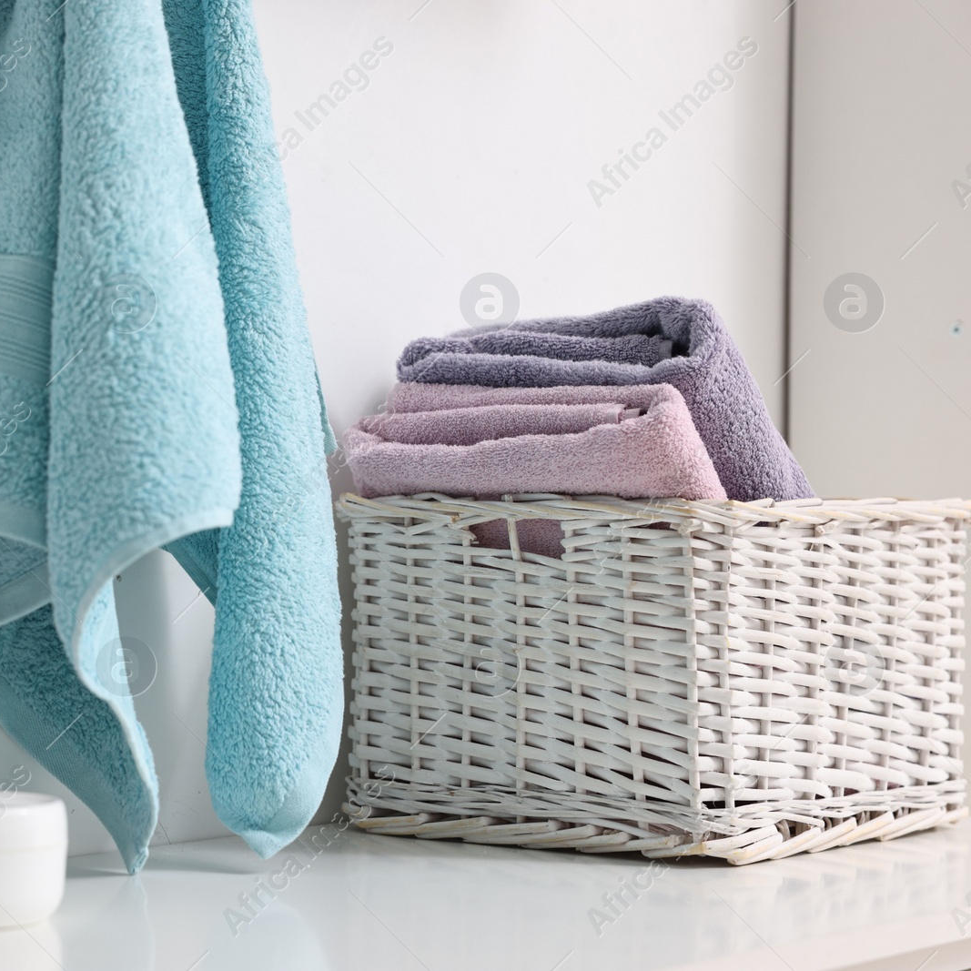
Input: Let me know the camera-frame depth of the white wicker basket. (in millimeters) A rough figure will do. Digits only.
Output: 1032
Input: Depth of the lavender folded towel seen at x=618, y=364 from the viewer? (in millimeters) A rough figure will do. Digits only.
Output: 1101
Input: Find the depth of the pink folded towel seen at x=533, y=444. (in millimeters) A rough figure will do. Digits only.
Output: 1060
